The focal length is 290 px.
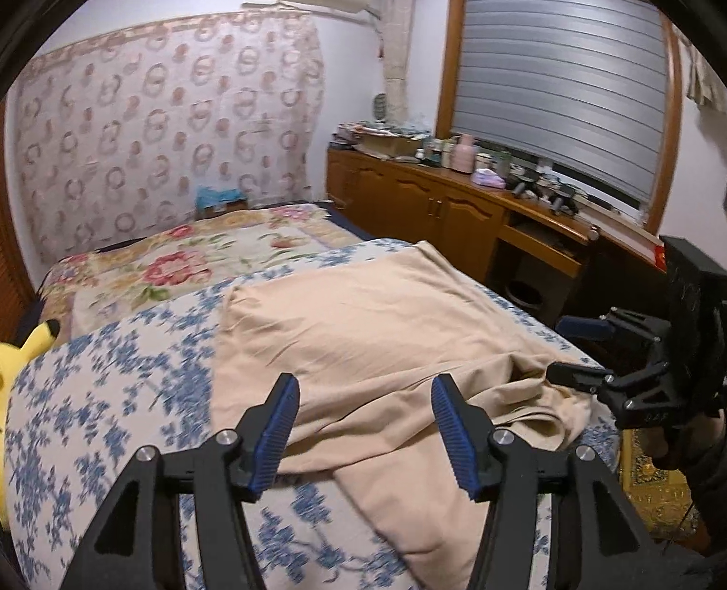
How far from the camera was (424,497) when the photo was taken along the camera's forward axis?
16.8 cm

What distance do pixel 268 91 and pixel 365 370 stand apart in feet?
6.716

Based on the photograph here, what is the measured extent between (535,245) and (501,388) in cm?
111.3

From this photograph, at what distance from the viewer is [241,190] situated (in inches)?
71.79

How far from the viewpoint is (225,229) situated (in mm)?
1181

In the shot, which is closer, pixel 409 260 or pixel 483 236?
pixel 409 260

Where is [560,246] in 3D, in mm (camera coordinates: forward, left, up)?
(1045, -849, 215)

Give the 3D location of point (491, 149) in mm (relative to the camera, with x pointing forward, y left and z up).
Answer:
(1532, -786, 910)

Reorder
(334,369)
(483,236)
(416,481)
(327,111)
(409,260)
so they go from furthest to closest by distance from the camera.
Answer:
(327,111) > (483,236) > (409,260) > (334,369) > (416,481)

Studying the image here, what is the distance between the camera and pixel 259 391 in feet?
0.770

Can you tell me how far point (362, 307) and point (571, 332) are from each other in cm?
23.1

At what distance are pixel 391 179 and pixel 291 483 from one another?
1.719 m

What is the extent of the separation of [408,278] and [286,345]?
0.201m

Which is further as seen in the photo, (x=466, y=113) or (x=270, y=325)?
(x=466, y=113)

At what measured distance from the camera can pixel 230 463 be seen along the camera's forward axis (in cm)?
6.3

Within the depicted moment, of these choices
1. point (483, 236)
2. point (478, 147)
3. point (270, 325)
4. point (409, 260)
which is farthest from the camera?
point (478, 147)

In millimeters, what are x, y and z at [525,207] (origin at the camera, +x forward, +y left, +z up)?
(1092, -697, 383)

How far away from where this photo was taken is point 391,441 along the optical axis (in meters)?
0.208

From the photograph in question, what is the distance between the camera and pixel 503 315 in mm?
350

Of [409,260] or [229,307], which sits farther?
[409,260]

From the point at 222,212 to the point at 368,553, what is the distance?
6.040 ft

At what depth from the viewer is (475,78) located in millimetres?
1398

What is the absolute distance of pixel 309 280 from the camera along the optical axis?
37.6 cm
